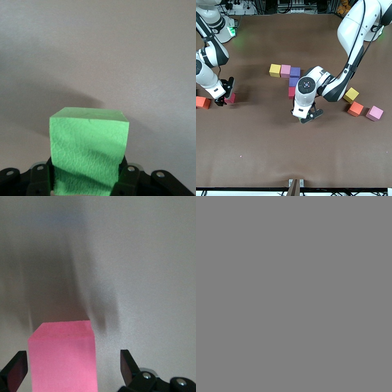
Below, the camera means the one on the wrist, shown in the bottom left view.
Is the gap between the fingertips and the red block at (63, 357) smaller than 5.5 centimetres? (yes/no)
yes
